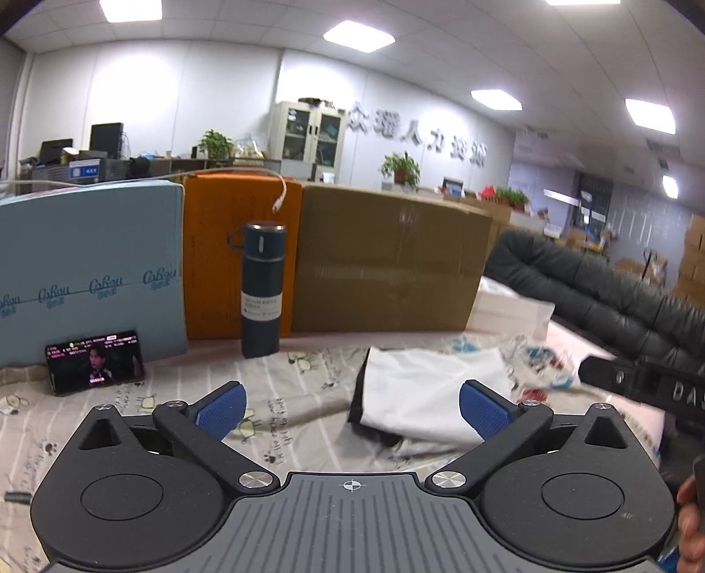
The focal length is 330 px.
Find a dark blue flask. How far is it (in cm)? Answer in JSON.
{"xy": [261, 289], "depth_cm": 47.1}
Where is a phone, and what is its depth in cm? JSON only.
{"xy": [94, 368], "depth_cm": 36.1}
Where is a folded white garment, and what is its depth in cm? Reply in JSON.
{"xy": [422, 392], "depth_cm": 44.2}
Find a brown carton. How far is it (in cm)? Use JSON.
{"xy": [388, 264], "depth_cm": 62.5}
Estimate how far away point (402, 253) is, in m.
0.62
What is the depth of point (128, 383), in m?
0.39
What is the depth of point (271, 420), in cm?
37.0
